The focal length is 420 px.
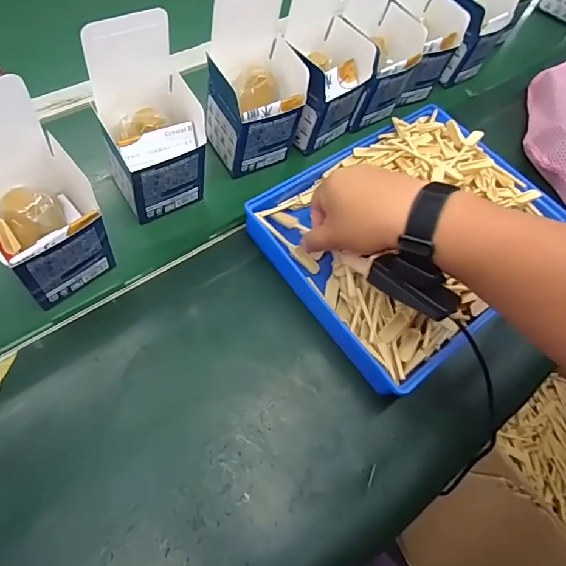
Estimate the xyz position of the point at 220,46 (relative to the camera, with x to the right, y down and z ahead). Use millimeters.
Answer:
(-67, -253, 420)

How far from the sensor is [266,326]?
0.427m

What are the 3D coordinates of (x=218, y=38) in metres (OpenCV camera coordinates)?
(-0.067, -0.254, 0.407)

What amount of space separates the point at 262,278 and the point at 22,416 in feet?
0.812

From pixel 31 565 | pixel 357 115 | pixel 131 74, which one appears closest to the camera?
pixel 31 565

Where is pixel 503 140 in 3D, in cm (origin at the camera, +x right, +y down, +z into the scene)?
(30.8, -20.4, 60.8)

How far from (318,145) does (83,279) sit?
12.90 inches

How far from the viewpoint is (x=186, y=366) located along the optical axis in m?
0.394

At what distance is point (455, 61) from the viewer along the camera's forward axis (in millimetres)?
621

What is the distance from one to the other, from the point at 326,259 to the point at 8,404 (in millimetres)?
323

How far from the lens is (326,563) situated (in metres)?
0.358

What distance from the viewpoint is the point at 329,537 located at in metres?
0.365

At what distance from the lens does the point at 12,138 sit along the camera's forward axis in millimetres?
314

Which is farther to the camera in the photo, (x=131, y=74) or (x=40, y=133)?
(x=131, y=74)

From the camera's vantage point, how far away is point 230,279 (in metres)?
0.431

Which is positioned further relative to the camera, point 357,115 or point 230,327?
point 357,115

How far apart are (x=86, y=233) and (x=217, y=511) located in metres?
0.251

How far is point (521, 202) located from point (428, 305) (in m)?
0.241

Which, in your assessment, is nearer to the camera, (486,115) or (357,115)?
(357,115)

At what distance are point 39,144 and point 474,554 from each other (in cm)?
70.3

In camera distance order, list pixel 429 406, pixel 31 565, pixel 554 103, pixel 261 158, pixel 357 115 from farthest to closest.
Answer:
pixel 554 103, pixel 357 115, pixel 261 158, pixel 429 406, pixel 31 565

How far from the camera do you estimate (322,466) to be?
0.386 meters

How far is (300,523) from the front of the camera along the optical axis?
14.25 inches
